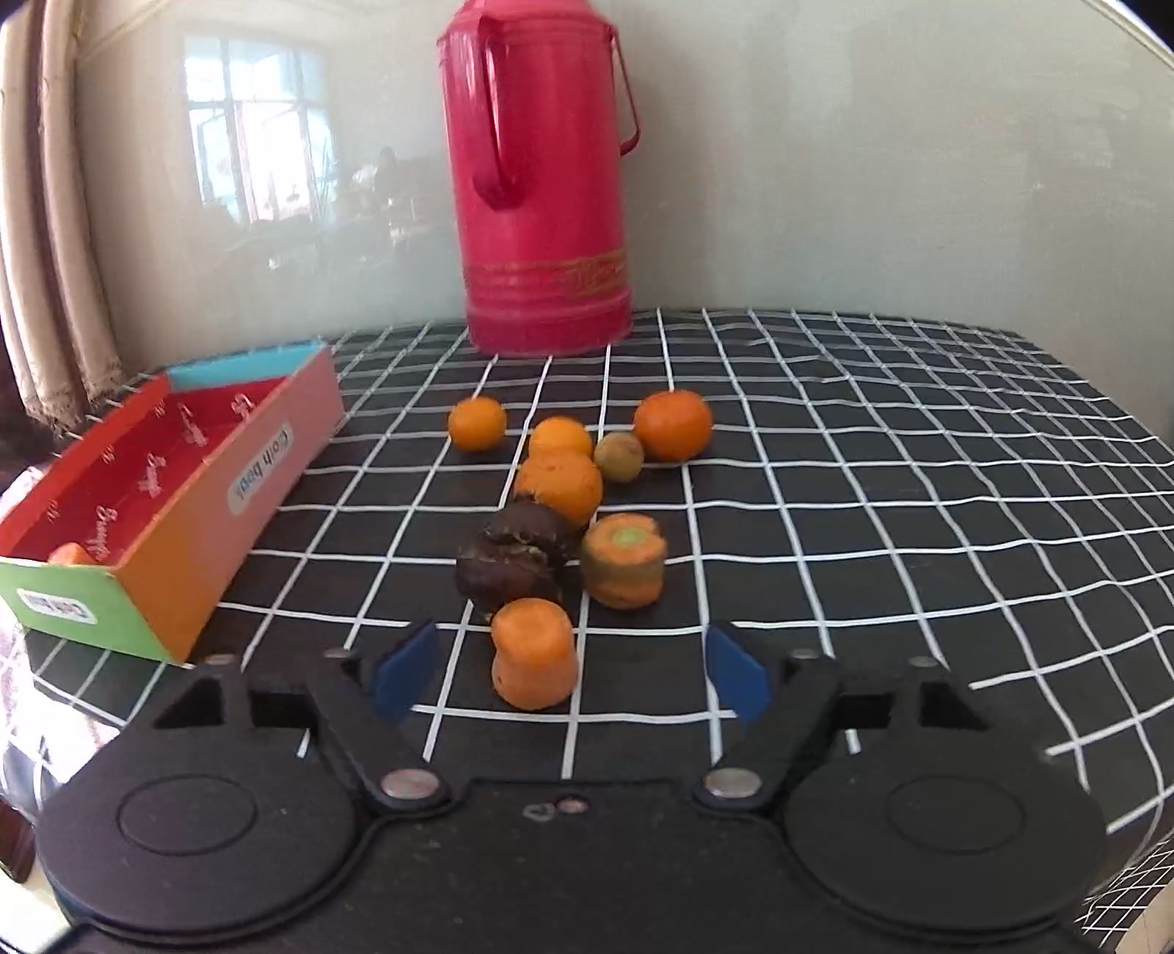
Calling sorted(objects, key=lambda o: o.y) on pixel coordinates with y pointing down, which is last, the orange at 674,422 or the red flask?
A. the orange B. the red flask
A
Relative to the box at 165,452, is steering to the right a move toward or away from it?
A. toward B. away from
B
